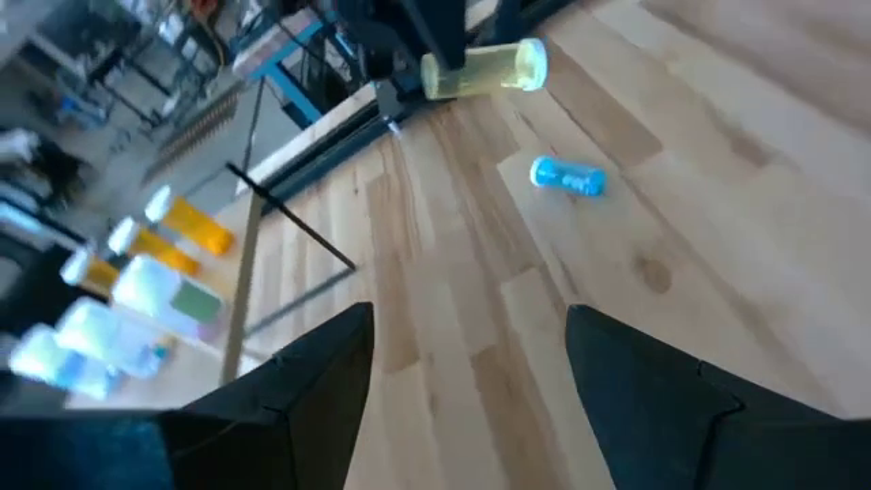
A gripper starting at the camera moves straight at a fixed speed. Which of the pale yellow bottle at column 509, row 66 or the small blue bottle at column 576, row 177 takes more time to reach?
The small blue bottle.
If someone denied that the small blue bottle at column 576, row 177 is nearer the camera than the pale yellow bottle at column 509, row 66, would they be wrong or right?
Right.
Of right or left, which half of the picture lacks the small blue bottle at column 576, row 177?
Left.
